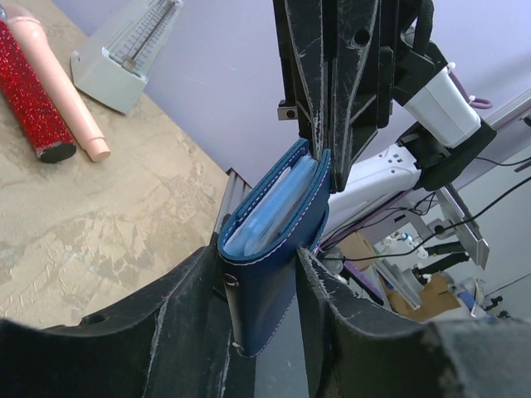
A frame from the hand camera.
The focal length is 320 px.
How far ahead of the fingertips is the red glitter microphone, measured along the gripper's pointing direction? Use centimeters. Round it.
I'd say 21 cm.
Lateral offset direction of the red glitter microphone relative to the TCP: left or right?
Left, no doubt.
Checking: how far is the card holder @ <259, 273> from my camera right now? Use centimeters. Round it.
Around 13 cm.
